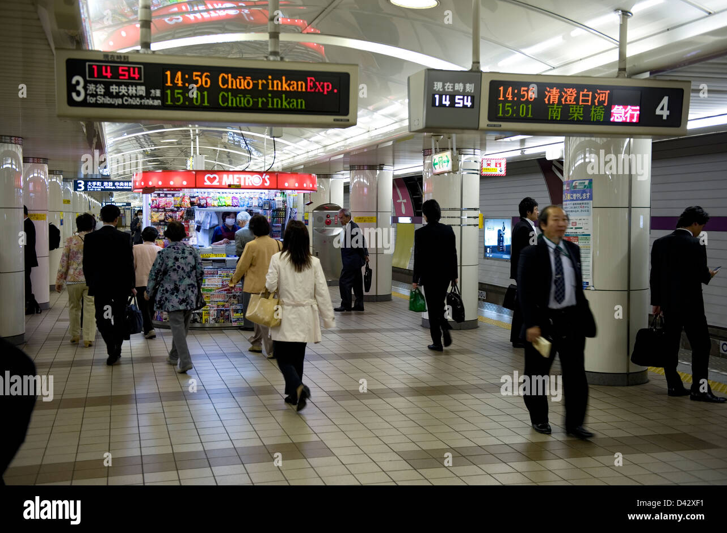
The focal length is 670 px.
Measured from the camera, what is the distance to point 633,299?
7.10 meters

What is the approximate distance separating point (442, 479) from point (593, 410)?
236cm

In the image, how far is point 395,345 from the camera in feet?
30.6

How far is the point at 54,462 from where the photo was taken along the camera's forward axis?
4640 mm

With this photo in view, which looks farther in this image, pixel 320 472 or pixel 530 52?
pixel 530 52

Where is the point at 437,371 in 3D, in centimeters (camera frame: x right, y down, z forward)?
(84, 119, 765)

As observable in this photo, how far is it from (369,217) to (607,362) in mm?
8109

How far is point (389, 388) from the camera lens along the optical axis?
6.84 m

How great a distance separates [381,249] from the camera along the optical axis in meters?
14.5

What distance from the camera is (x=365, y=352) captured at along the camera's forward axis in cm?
872

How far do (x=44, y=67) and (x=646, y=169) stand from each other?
231 inches

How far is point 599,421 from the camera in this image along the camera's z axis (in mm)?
5763

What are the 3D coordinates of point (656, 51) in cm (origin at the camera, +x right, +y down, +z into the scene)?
(253, -185, 578)

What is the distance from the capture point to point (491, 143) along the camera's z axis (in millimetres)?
11175

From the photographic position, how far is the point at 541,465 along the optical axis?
4.66m

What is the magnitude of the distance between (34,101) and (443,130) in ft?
15.4

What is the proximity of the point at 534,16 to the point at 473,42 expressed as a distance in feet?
5.50

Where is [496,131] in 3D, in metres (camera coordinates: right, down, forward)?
(1.09, -1.11, 5.51)

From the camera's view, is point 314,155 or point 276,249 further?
point 314,155

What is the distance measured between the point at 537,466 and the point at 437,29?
16.3 feet
